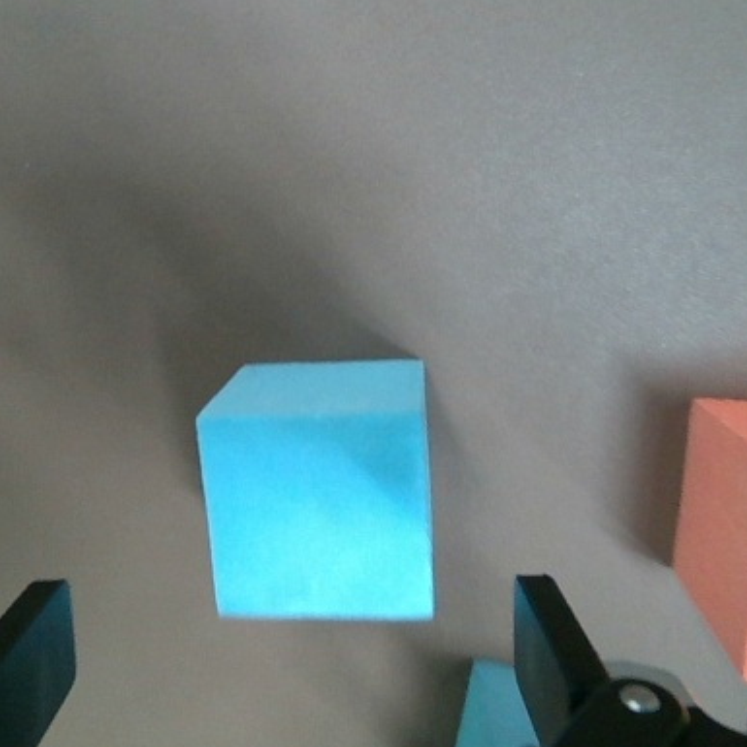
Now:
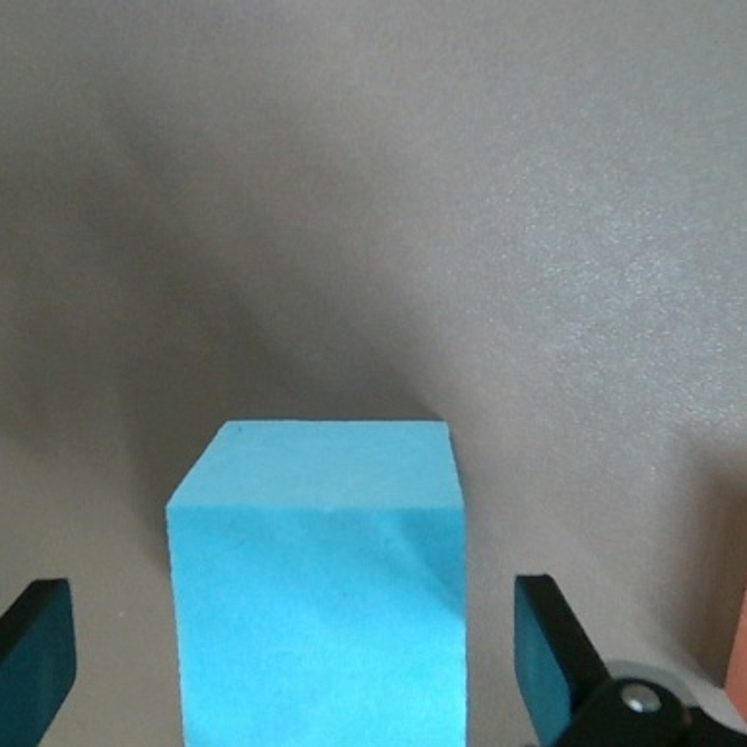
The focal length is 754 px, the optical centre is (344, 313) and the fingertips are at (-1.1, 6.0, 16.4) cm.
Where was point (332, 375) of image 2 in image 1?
[326, 325]
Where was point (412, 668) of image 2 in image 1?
[391, 541]
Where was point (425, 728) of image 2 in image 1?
[402, 588]
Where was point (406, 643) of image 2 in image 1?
[387, 523]
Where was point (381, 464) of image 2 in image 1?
[364, 389]
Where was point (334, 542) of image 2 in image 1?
[331, 449]
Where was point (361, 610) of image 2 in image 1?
[353, 498]
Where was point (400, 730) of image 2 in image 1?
[383, 589]
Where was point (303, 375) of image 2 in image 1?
[303, 326]
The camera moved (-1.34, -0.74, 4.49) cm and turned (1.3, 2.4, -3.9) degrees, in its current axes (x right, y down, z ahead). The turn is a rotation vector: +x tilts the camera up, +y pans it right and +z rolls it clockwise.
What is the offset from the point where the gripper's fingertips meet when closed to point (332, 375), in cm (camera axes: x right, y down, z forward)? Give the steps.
Match in image 1: (326, 325)
Lens distortion: small
Without the rotation = (326, 325) rotated by (-1.3, -2.4, 3.9) degrees = (293, 340)
Disparity in x = 293 - 332 = -39 px
Pixels from centre = 293 - 344 = -51 px
Depth = (focal length * move right - pixels from centre * move ahead) / disparity = (754 * (-1.34) - (-51) * 4.49) / (-39) = (-1010.36 - (-228.99)) / (-39) = -781.37 / (-39) = 20.0 cm
Right of the camera = (x - centre x) * depth / focal length = (332 - 344) * 20.0 / 754 = -0.3 cm
Down from the camera = (y - centre y) * depth / focal length = (375 - 313) * 20.0 / 754 = 1.6 cm
Offset = (right, down, depth) - fingertips = (-0.3, 1.6, 20.0) - (-1.1, 6.0, 16.4) = (0.8, -4.4, 3.6) cm
Would closing now pinch that exact spot? no
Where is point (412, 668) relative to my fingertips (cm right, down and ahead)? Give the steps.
Match in image 1: (391, 541)
Lens distortion: small
Without the rotation = (391, 541) rotated by (-1.3, -2.4, 3.9) degrees = (343, 561)
Disparity in y = 561 - 668 = -107 px
Pixels from centre = 561 - 313 = 248 px
Depth = (focal length * move down - pixels from centre * move ahead) / disparity = (754 * (-0.74) - 248 * 4.49) / (-107) = (-557.96 - 1113.52) / (-107) = -1671.48 / (-107) = 15.6 cm
Right of the camera = (x - centre x) * depth / focal length = (412 - 344) * 15.6 / 754 = 1.4 cm
Down from the camera = (y - centre y) * depth / focal length = (668 - 313) * 15.6 / 754 = 7.3 cm
Offset = (right, down, depth) - fingertips = (1.4, 7.3, 15.6) - (-1.1, 6.0, 16.4) = (2.5, 1.3, -0.8) cm
Would closing now pinch that exact spot? maybe
